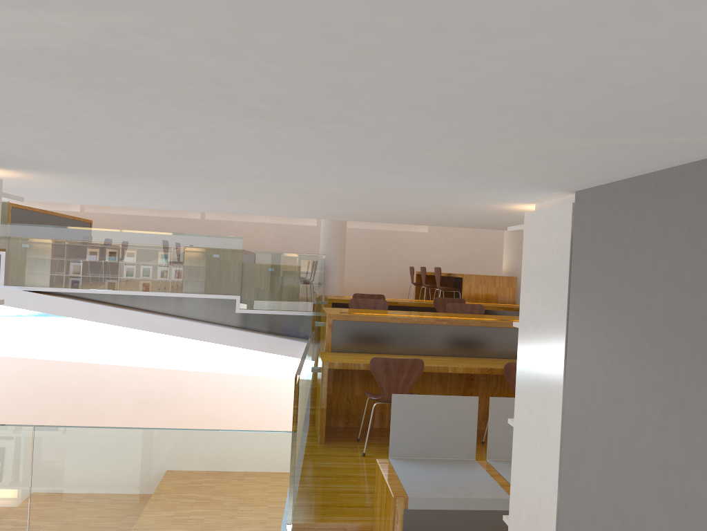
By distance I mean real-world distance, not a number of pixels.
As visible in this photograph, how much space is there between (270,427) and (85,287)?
208 inches

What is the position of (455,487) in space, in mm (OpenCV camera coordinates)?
(460, 1003, 2767)

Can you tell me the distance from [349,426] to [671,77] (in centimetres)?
459

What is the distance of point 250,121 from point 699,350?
3.01 feet

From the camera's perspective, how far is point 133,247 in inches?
305

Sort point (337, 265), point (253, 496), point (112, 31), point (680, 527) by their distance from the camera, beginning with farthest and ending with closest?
point (337, 265)
point (253, 496)
point (680, 527)
point (112, 31)

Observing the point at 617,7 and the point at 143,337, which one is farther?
the point at 143,337

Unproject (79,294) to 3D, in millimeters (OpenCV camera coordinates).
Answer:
(-3515, 376, 7842)

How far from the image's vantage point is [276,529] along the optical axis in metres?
2.99

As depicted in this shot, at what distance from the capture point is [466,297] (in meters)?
8.40

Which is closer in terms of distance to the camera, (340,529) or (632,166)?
(632,166)

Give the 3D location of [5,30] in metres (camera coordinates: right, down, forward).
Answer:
(-0.38, -0.26, 0.67)

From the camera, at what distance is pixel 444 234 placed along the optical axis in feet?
39.7

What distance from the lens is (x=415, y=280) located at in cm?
1152

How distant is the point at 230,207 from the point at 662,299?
6.29 feet

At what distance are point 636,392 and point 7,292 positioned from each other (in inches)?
306

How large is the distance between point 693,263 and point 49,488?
2884mm

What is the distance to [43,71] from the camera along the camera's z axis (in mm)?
816

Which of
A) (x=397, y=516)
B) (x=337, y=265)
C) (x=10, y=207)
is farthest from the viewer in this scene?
(x=337, y=265)

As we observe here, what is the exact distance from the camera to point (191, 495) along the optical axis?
2.94 meters

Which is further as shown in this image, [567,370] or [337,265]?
[337,265]

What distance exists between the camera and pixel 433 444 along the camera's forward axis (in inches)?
125

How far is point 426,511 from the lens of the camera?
314 cm
